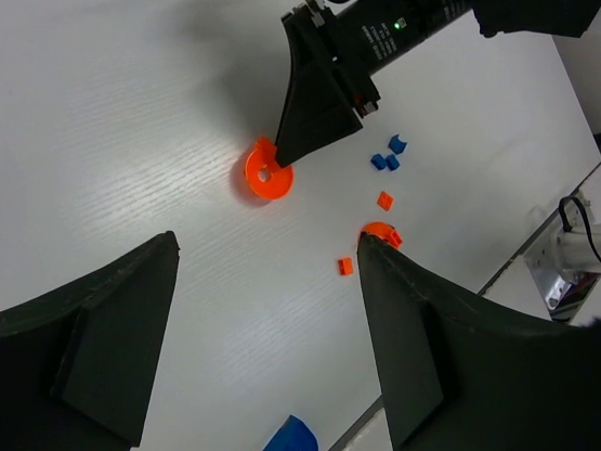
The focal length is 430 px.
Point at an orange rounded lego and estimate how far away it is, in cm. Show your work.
Pixel: (270, 180)
Edges: (252, 153), (284, 195)
Size in the image = √((284 - 252)² + (195 - 153)²) = 53 px
Real size ≈ 4.6 cm
Distance from the camera = focal length · real size / size in the image = 430 · 4.6 / 53 = 37.3 cm
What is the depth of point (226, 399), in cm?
33.6
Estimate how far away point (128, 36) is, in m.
0.34
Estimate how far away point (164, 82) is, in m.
0.35
